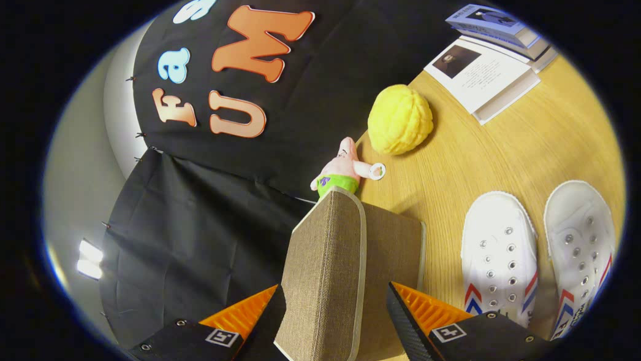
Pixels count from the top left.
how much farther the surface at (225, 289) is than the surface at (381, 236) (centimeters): 54.3
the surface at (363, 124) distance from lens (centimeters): 76.3
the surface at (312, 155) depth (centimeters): 97.5
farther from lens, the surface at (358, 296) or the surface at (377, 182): surface at (377, 182)
